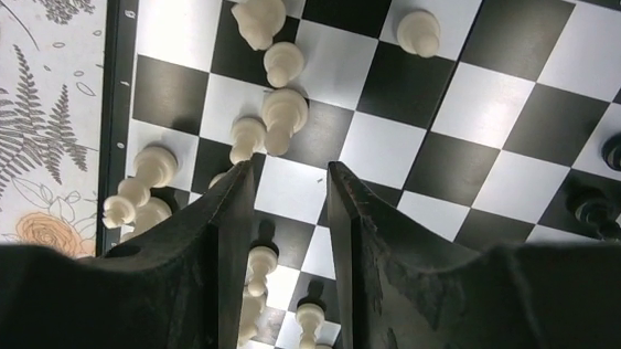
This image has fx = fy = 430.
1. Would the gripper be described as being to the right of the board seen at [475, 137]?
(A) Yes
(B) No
B
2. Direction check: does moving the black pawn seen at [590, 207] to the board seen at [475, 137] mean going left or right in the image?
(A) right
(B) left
B
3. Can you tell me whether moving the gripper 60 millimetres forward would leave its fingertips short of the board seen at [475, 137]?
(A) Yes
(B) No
B
